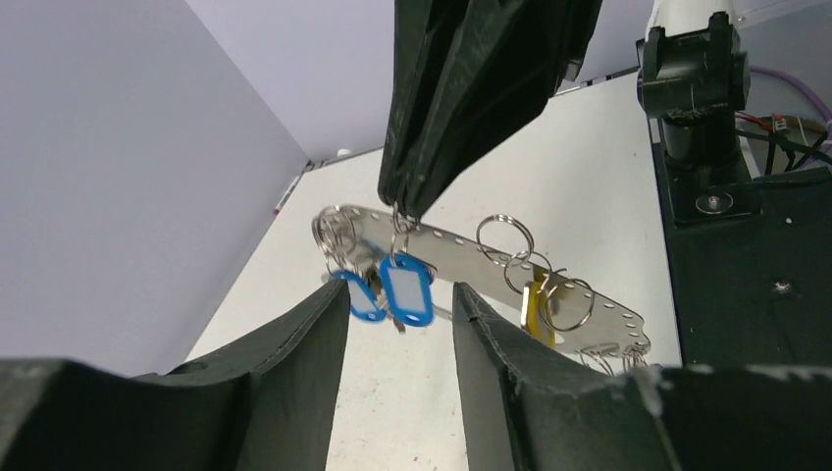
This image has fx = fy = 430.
Q: What width must the gripper clear to close on the blue tag at <405, 277>?
A: 2.0cm
Q: What is the distance between the blue tag at <405, 277> and the yellow tag at <533, 318>, measured point to point?
A. 5.4cm
B. 11.0cm
A: A. 5.4cm
Q: For this image, determine the depth of the blue tag at <405, 277>.
A. 17.6cm
B. 10.0cm
A: A. 17.6cm
Q: What's the z-distance of the yellow tag at <533, 318> from the camera?
A. 17.0cm
B. 31.7cm
C. 9.2cm
D. 4.9cm
A: A. 17.0cm
